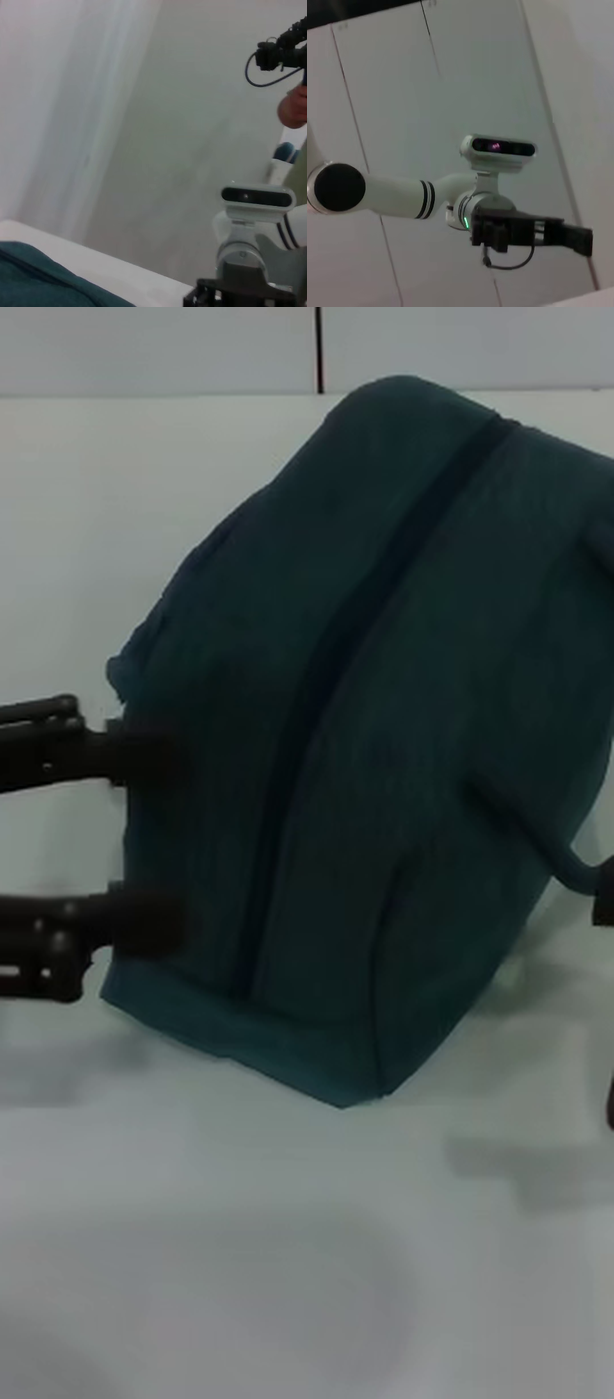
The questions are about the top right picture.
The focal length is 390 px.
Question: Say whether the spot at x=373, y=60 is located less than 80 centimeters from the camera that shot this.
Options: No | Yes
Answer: No

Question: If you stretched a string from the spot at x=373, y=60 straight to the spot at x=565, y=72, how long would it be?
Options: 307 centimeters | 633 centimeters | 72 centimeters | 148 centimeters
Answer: 72 centimeters

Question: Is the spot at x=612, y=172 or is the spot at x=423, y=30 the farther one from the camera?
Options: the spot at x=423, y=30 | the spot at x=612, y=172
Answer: the spot at x=423, y=30

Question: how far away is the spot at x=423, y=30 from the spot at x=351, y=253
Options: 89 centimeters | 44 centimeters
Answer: 89 centimeters

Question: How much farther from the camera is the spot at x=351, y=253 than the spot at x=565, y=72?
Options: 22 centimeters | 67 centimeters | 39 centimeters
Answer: 39 centimeters

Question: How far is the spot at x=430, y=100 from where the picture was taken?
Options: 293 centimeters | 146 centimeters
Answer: 146 centimeters

